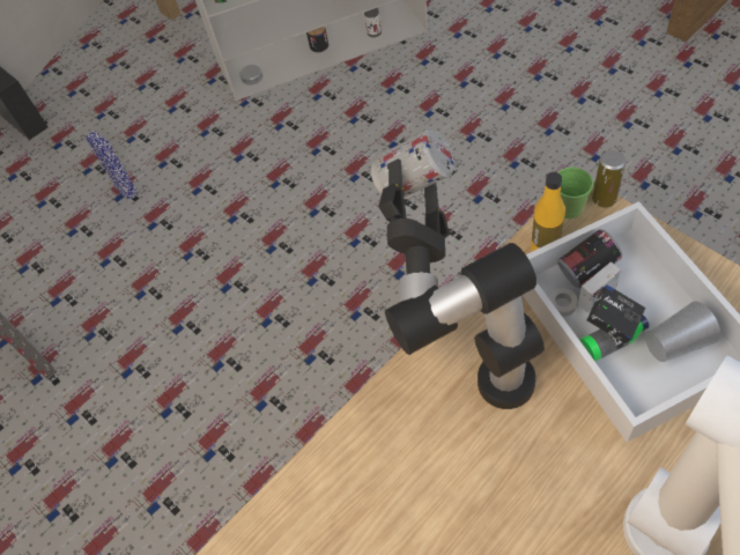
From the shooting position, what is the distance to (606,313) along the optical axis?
4.602 feet

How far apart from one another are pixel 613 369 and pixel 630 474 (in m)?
0.20

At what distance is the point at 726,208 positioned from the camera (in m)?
2.47

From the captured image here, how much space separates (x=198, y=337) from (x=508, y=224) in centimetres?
106.3

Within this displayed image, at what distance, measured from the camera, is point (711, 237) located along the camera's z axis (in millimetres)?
2416

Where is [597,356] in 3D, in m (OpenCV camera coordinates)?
(0.427, 0.149, 1.427)

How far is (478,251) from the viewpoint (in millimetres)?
2490

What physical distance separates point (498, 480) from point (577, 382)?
246 millimetres

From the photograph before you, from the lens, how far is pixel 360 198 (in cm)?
266.9

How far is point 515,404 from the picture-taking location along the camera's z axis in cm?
140.9

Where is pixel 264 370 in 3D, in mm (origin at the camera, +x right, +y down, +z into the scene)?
(-319, 281, 2341)

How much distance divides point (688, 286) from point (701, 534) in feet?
1.76

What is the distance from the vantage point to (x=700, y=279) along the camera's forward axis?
1.45m

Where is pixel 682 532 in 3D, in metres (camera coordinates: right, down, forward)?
(0.476, 0.388, 1.149)

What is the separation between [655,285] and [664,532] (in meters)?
0.54

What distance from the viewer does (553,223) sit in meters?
1.50

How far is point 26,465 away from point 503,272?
170.3 centimetres

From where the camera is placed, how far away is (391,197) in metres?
1.27
